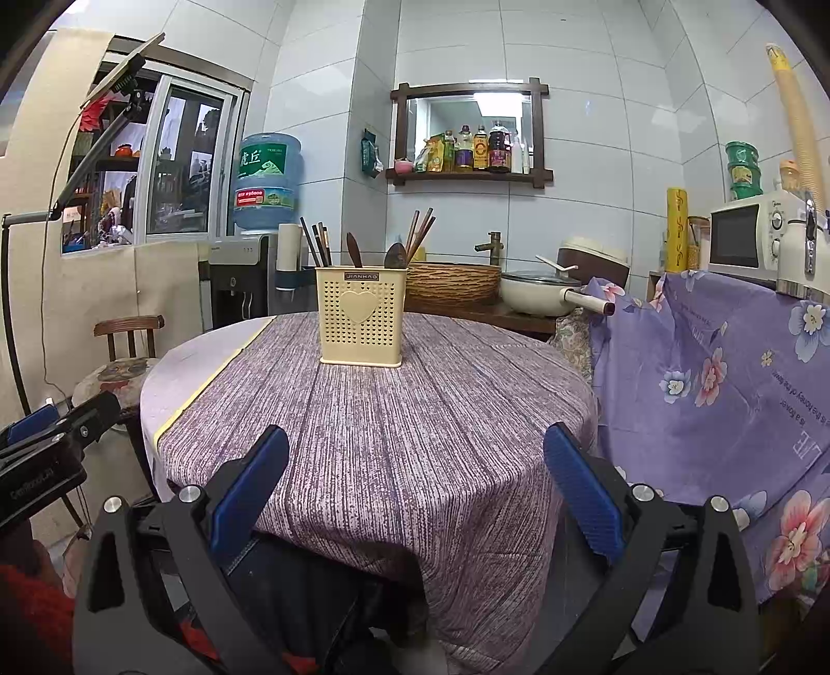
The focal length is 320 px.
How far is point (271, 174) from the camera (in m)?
0.990
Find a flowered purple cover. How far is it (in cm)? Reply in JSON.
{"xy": [675, 413], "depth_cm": 68.2}
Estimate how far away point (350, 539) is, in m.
0.202
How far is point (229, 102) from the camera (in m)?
0.960
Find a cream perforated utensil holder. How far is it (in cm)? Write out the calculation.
Position in the image: (361, 301)
Edges: (319, 313), (402, 318)
Size in pixels = sqrt((402 - 319)^2 + (318 - 313)^2) = 83 px
Real size: about 13.2 cm
Distance = focal length * real size / size in pixels = 320 * 13.2 / 83 = 50.9 cm
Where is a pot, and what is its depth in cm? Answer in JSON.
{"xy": [540, 294], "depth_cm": 92.2}
